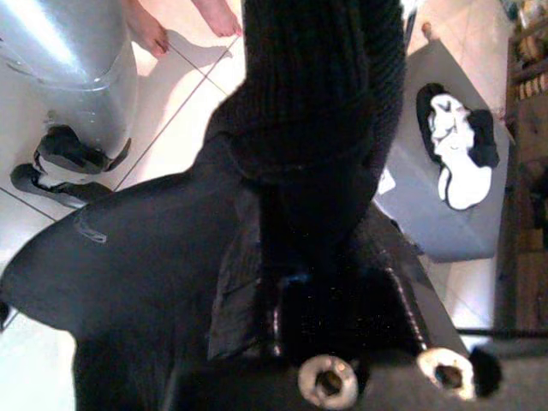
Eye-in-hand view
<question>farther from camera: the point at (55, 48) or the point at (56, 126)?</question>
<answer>the point at (56, 126)</answer>
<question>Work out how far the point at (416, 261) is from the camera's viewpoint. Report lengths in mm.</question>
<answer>65 mm</answer>
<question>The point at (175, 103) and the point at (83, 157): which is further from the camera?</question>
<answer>the point at (175, 103)</answer>
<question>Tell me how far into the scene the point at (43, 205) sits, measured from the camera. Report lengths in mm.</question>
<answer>684 mm</answer>
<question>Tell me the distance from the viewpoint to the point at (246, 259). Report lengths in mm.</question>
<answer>60 mm</answer>
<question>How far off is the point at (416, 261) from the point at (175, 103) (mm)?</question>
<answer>904 mm</answer>
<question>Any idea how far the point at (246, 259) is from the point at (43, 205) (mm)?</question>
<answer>778 mm</answer>
